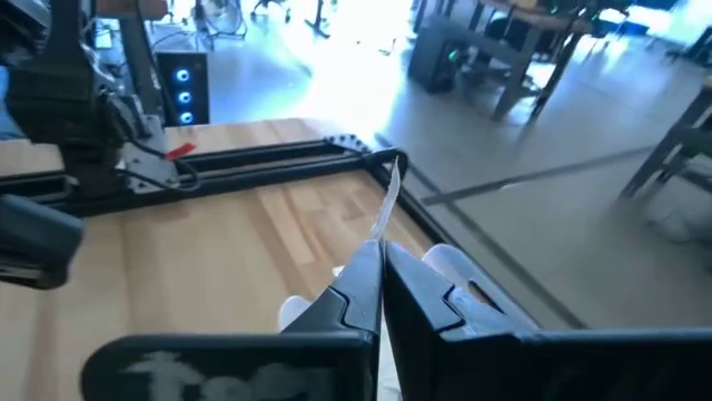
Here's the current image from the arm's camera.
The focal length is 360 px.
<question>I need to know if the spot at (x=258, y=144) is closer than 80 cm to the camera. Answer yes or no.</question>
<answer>Yes</answer>
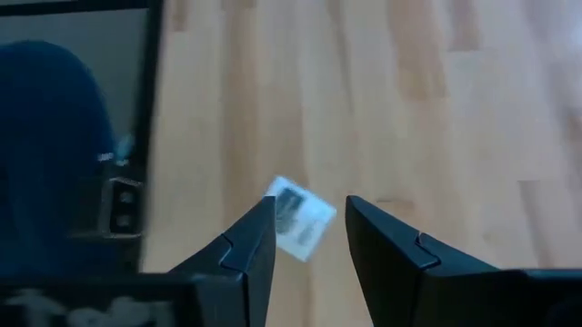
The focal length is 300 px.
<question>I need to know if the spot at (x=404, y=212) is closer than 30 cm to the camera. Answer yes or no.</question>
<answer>Yes</answer>
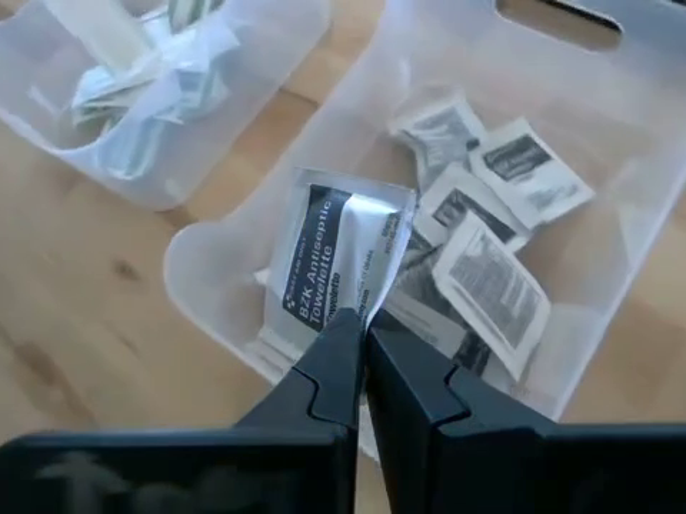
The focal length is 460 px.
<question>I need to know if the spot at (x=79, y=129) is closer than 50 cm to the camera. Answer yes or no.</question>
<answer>Yes</answer>
